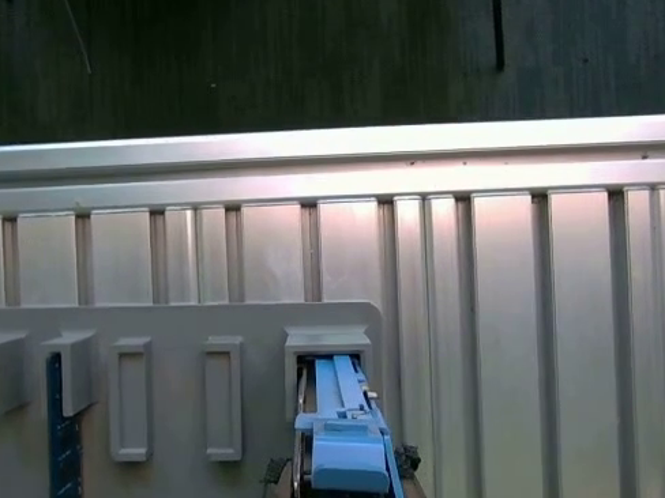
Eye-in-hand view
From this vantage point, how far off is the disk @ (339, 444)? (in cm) 12.8 cm
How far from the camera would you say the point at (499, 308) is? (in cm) 28.3 cm
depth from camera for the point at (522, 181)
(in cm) 28.4 cm
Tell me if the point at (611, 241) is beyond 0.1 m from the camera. yes
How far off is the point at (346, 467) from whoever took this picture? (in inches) 4.7 in
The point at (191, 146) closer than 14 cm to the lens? no
